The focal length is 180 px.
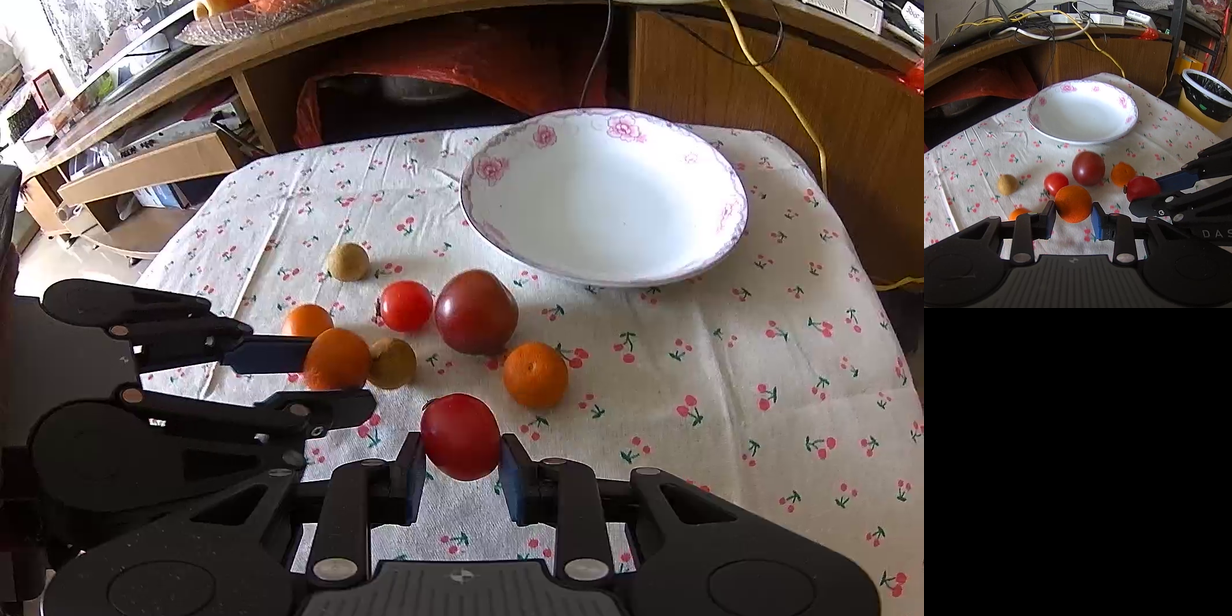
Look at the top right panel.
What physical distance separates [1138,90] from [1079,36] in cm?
18.1

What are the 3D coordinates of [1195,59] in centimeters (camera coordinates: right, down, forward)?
(80.8, -66.5, 88.5)

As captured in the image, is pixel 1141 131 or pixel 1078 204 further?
pixel 1141 131

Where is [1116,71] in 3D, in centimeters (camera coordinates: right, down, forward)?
(10.4, -22.4, 43.3)

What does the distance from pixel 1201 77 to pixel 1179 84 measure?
17.5 centimetres

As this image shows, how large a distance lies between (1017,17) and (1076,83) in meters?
0.268

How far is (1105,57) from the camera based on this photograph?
1.288 feet

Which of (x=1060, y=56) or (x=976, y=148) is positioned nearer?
(x=976, y=148)

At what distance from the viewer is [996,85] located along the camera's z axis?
0.343m

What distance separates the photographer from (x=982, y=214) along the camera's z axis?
180 millimetres

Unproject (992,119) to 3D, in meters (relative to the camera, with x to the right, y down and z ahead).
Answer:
(-0.159, -0.066, 0.299)

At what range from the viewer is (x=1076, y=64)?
0.371m

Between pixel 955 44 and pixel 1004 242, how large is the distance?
40.1 cm

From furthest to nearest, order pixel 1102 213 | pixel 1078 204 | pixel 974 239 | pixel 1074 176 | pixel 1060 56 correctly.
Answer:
pixel 1060 56 → pixel 1074 176 → pixel 1078 204 → pixel 1102 213 → pixel 974 239

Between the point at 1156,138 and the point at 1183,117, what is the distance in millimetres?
112

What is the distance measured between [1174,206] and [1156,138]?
191 millimetres

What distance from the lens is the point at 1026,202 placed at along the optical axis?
0.197m

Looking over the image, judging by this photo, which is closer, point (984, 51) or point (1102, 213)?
point (1102, 213)

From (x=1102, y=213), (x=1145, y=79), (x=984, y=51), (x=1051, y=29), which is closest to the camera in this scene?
(x=1102, y=213)

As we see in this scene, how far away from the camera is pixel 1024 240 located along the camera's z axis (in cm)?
7.0

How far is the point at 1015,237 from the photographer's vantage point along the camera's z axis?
0.233 feet

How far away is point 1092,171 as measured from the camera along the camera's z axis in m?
0.195

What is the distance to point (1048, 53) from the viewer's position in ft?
1.177
